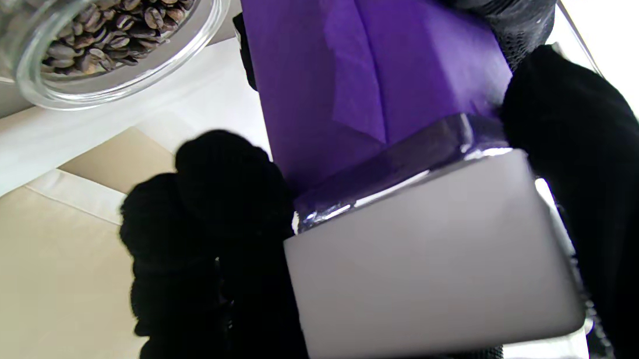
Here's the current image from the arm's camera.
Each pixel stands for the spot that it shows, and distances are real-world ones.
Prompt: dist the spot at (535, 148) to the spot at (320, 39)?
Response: Looks like 0.053 metres.

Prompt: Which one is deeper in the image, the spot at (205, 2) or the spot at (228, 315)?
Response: The spot at (205, 2) is the more distant one.

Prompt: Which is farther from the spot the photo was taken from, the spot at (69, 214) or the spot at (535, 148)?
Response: The spot at (69, 214) is the more distant one.

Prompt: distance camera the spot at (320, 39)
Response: The depth is 0.074 metres.

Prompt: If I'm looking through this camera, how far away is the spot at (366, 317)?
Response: Roughly 0.060 metres from the viewpoint.

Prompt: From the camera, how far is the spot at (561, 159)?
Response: That's 0.059 metres.

